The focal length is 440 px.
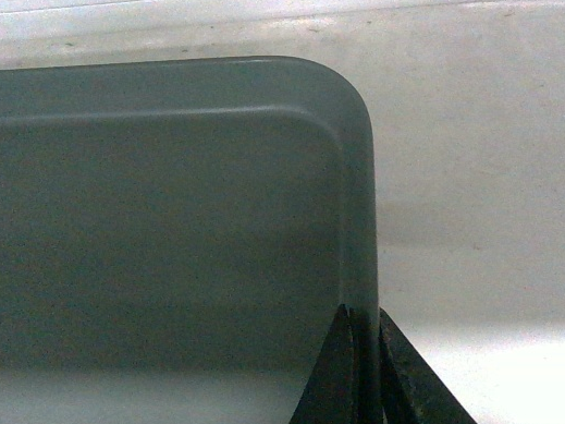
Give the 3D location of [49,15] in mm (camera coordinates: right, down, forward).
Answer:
(-160, -136, 317)

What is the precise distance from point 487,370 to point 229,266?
0.331ft

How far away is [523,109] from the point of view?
8.55 inches

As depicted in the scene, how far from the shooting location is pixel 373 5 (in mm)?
283

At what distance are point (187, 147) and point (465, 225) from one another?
0.120m

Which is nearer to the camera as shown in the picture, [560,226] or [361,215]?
[361,215]

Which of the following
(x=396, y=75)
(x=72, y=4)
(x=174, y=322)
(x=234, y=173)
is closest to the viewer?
(x=174, y=322)

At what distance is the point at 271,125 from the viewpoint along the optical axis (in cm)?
14.5

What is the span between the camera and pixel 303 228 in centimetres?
12.5

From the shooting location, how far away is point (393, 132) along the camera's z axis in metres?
0.224

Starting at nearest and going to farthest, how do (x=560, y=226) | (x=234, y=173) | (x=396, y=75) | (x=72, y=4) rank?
(x=234, y=173) → (x=560, y=226) → (x=396, y=75) → (x=72, y=4)

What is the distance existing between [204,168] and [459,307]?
109 mm

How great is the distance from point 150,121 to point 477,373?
5.71 inches

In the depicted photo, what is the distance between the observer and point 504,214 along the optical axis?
0.185m

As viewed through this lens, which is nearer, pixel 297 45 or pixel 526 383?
pixel 526 383

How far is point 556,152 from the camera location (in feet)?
0.653

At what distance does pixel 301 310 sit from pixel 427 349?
7.0cm

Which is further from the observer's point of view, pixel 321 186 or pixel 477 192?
pixel 477 192

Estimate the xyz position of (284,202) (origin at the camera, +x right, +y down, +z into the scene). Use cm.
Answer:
(0.1, -0.3, 12.9)

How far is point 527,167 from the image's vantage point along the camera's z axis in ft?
0.647

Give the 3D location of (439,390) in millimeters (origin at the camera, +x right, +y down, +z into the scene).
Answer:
(27, 31, 72)

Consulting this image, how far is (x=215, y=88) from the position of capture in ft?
0.476

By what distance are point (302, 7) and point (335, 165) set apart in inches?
7.62
